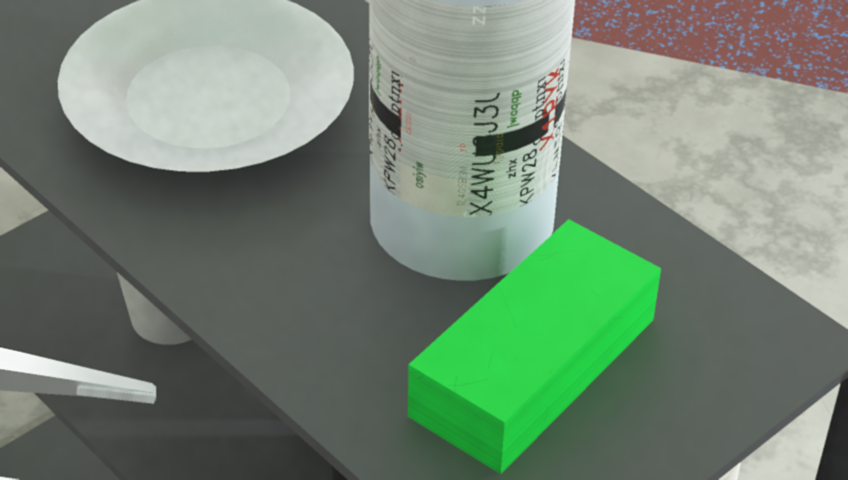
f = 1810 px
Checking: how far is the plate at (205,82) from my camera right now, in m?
0.928m
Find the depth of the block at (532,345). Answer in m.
0.758m
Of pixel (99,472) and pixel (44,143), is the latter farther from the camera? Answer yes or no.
no
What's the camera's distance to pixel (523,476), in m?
0.749m
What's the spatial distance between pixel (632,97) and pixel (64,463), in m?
0.579m
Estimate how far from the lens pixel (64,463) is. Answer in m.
1.204m
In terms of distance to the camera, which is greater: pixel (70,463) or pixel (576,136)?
pixel (576,136)
